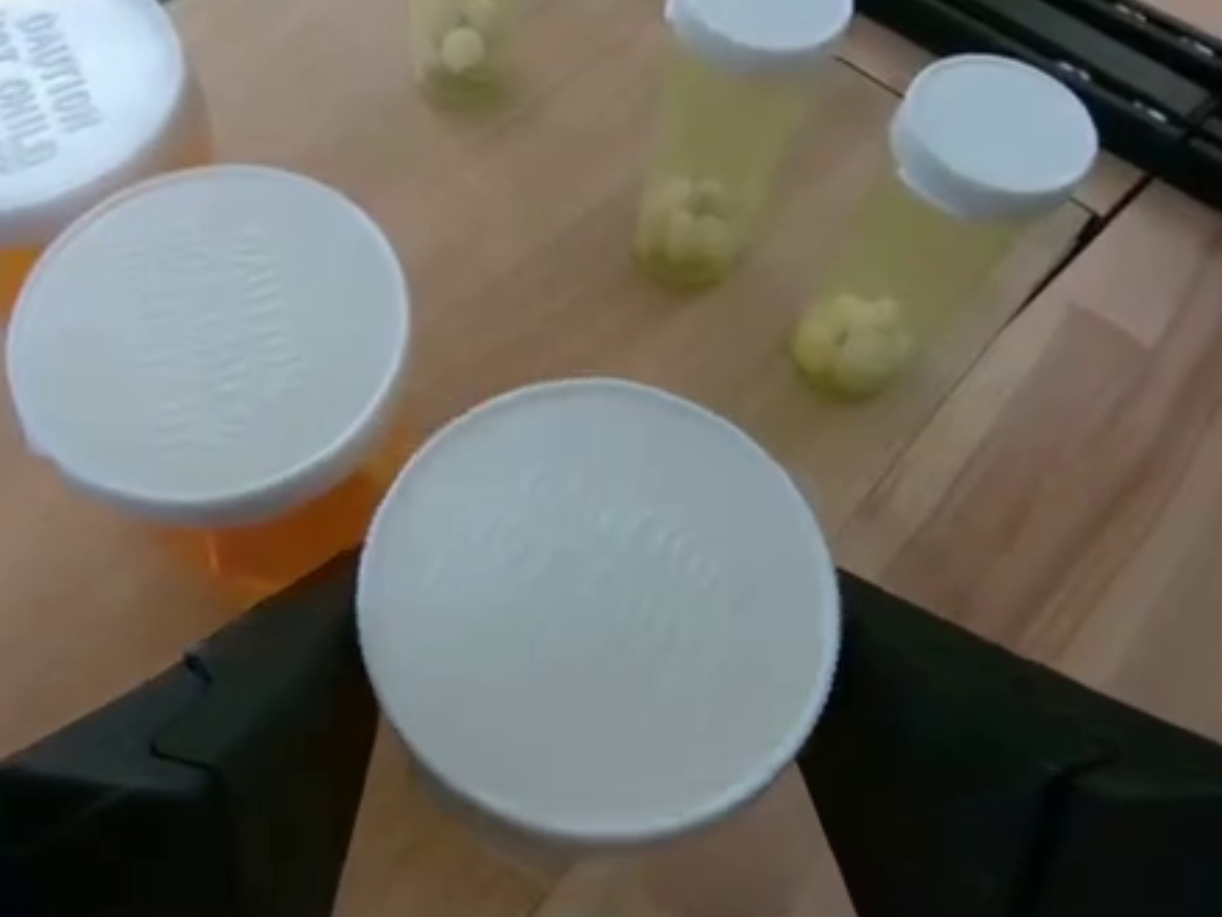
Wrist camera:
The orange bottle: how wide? 1.7 in.
